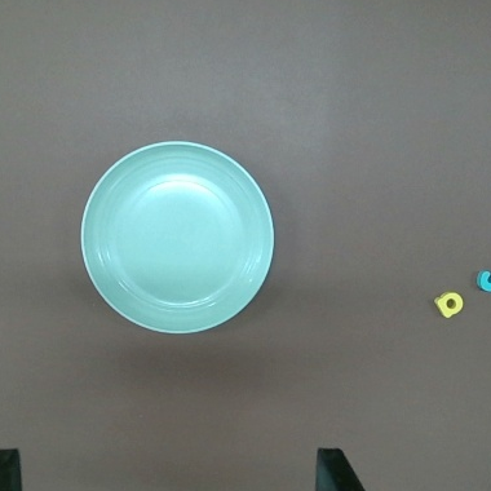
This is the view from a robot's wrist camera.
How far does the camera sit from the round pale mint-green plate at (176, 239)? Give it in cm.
53.3 cm
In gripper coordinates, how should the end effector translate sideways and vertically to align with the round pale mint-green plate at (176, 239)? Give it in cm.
left: 1.7 cm and up: 6.2 cm
